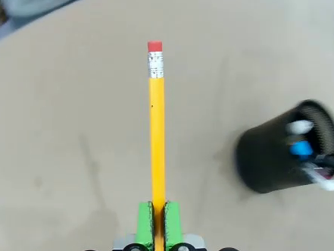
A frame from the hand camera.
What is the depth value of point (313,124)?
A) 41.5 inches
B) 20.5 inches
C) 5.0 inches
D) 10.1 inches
D) 10.1 inches
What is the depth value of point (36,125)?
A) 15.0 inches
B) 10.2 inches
B) 10.2 inches
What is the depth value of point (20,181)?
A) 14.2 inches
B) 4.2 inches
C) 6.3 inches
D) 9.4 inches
D) 9.4 inches
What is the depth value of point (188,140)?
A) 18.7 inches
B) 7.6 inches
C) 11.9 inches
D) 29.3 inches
C) 11.9 inches
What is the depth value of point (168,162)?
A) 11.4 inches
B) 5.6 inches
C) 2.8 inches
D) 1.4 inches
A) 11.4 inches
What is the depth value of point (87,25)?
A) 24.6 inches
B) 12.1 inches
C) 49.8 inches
B) 12.1 inches
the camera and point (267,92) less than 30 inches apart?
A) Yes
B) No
A) Yes
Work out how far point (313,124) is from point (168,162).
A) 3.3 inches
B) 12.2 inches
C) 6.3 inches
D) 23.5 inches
C) 6.3 inches
